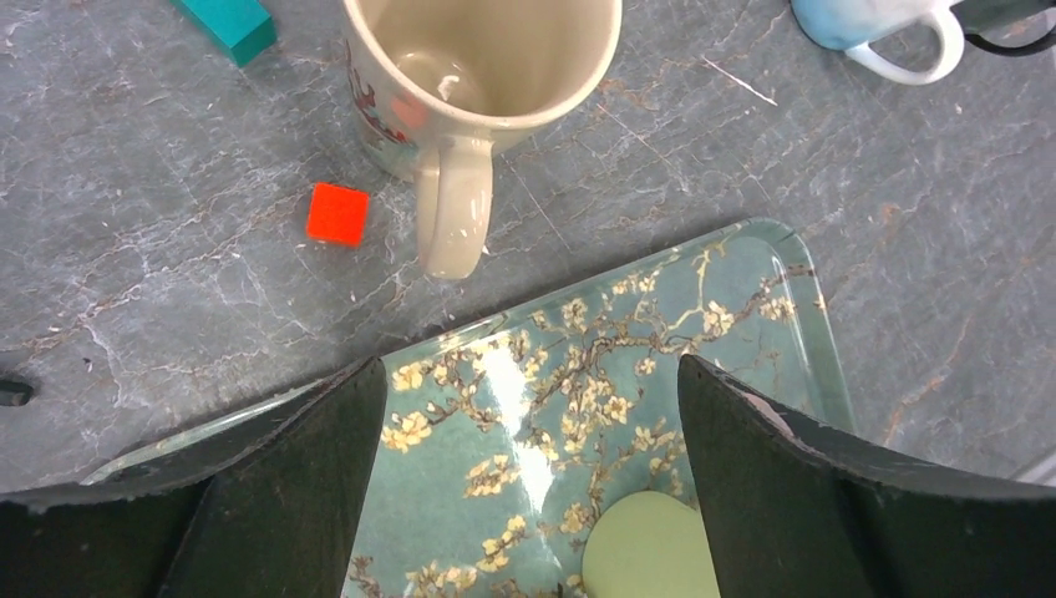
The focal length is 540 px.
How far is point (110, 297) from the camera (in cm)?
24.3
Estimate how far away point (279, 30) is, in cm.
26.8
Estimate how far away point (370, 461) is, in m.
0.134
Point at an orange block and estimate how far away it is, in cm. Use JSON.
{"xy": [339, 204], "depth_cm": 25.5}
